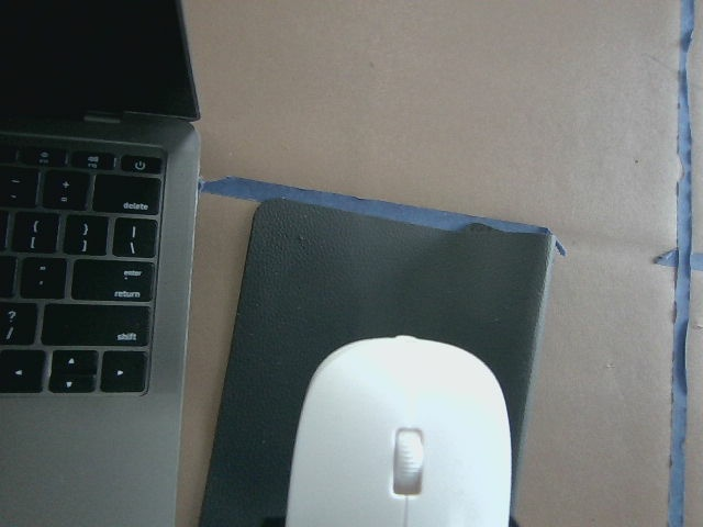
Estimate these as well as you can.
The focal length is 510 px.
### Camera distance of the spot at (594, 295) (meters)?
The spot at (594, 295) sits about 0.276 meters away.

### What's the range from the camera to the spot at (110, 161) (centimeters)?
Close to 22.0 centimeters.

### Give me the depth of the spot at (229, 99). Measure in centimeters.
About 24.3 centimeters from the camera.

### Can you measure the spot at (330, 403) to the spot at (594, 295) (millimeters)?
They're about 206 millimeters apart.

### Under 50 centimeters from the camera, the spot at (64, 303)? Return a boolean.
True

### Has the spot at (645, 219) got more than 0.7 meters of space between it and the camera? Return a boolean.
False

